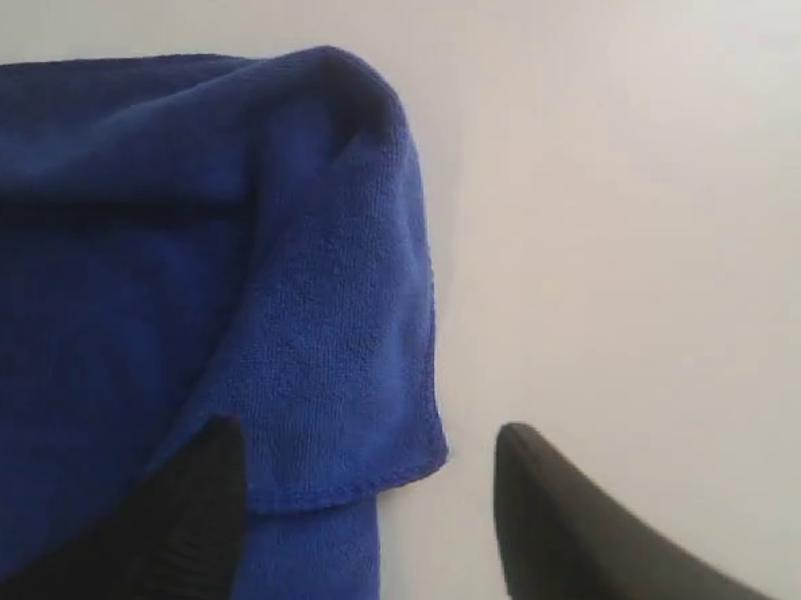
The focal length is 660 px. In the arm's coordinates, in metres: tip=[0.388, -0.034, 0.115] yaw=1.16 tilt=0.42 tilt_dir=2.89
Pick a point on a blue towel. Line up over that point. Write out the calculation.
Blue towel: pixel (182, 239)
Spot straight below the gripper: (376, 423)
Gap right in the picture ≈ -0.064 m
Gap up in the picture ≈ 0.054 m
Picture right, in the arm's axes = (cos(yaw), sin(yaw)) = (cos(1.16), sin(1.16)) = (0.399, 0.917)
Picture up, in the arm's axes = (-sin(yaw), cos(yaw)) = (-0.917, 0.399)
Move = gap right × picture right + gap up × picture up = -0.064 × (0.399, 0.917) + 0.054 × (-0.917, 0.399) = (-0.075, -0.037) m
Goal = tip + move = (0.388, -0.034) + (-0.075, -0.037) = (0.313, -0.071) m
Distance to move = √((-0.075)² + (-0.037)²) = 0.084 m
Already lined up (within 0.02 m)? 0.084 ≥ 0.02, so no
